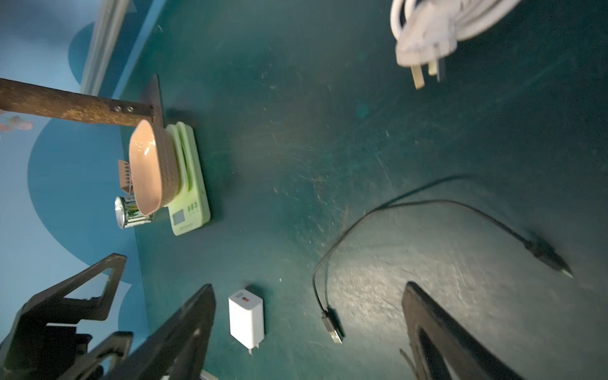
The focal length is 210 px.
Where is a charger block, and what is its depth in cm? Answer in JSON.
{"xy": [246, 318], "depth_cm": 29.1}
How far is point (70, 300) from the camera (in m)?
0.195
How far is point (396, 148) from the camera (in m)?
0.184
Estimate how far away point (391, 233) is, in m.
0.191
